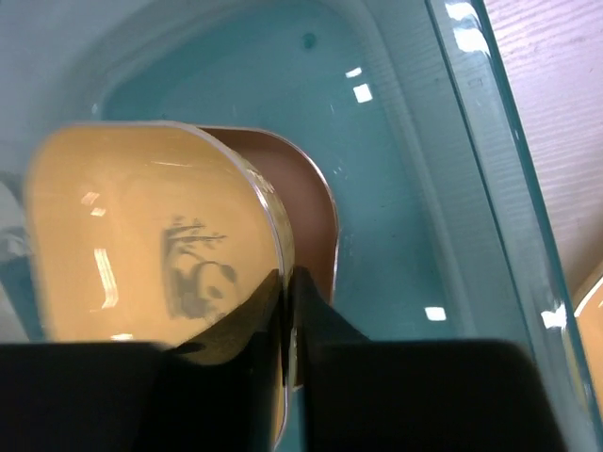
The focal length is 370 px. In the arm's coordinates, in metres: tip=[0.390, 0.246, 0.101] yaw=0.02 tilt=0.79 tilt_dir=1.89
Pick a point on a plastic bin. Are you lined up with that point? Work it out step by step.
Plastic bin: at (388, 88)
Spot straight below the gripper: (313, 259)
Gap right in the picture ≈ 0.033 m
Gap up in the picture ≈ 0.085 m
Picture right, in the arm's axes = (cos(yaw), sin(yaw)) = (cos(0.02), sin(0.02)) = (1.000, 0.020)
Picture up, in the arm's axes = (-sin(yaw), cos(yaw)) = (-0.020, 1.000)
Move = gap right × picture right + gap up × picture up = 0.033 × (1.000, 0.020) + 0.085 × (-0.020, 1.000) = (0.031, 0.086) m
Goal = tip + move = (0.390, 0.246) + (0.031, 0.086) = (0.421, 0.332) m
Length of the move = √(0.031² + 0.086²) = 0.091 m
Lined up (within 0.02 m)? 0.091 ≥ 0.02, so no
